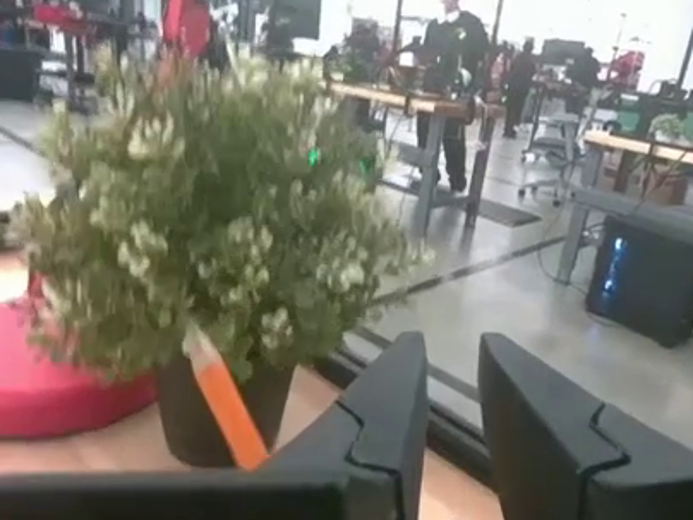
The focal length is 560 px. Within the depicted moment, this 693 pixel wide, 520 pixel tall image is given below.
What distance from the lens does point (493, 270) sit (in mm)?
2901

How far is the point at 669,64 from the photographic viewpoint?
324.6 centimetres

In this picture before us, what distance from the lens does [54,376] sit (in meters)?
0.334

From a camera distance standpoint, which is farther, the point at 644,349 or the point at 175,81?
the point at 644,349

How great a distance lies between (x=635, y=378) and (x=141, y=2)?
4.302 metres

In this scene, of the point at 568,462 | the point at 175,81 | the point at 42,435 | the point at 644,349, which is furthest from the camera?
the point at 644,349

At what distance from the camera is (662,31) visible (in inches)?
128.60

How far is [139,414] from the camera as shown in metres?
0.351

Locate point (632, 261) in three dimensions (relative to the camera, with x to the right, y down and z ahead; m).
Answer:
(1.251, 0.007, 2.311)

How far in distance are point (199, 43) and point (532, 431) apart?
1.523 ft

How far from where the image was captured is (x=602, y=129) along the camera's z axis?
2556 mm

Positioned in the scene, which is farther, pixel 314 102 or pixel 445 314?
pixel 445 314

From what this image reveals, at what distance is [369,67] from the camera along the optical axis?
11.847ft

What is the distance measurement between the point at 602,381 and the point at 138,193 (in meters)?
2.066

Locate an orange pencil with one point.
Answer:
(227, 402)

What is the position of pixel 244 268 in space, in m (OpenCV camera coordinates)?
(-0.039, 0.003, 0.220)

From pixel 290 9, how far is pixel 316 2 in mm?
180

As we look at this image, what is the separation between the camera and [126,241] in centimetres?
21.5
